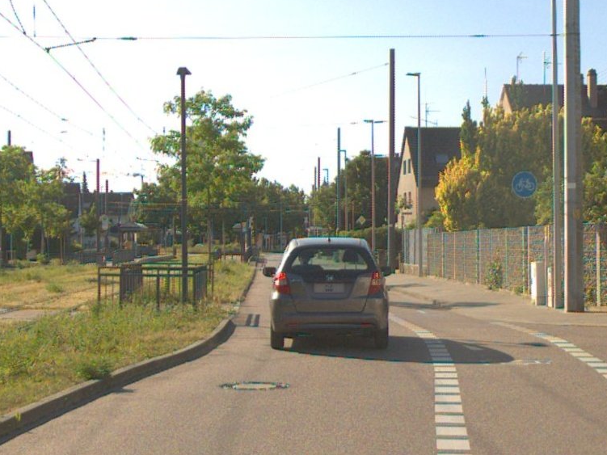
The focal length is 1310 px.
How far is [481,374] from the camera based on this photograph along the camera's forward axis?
14.7 metres

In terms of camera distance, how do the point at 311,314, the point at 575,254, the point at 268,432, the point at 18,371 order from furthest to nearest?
the point at 575,254, the point at 311,314, the point at 18,371, the point at 268,432

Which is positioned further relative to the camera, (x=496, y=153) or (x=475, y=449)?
(x=496, y=153)

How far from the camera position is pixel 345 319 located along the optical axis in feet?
56.6

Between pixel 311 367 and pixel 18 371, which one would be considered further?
pixel 311 367

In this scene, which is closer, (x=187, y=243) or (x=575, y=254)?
(x=187, y=243)

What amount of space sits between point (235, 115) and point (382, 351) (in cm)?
2449

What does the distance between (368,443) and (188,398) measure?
309cm

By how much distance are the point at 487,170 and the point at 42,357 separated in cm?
4077

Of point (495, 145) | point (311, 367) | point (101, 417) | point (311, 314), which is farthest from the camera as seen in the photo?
point (495, 145)

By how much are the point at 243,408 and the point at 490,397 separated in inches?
98.6

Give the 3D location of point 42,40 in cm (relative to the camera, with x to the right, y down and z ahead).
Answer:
(-580, -397, 2911)

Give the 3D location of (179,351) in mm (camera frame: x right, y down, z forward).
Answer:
(-1563, 1504, 16511)

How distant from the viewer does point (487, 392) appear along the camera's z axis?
1307 cm

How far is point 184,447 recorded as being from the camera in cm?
962

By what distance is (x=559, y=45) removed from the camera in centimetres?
3101

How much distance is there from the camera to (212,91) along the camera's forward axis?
42165mm

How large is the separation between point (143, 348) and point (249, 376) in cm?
268

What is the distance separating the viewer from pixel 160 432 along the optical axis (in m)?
10.4

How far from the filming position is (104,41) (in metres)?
29.0

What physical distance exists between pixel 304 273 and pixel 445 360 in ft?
10.7

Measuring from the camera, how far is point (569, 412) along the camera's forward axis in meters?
11.7

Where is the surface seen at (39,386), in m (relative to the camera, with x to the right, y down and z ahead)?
(-2.52, 1.45, 12.49)
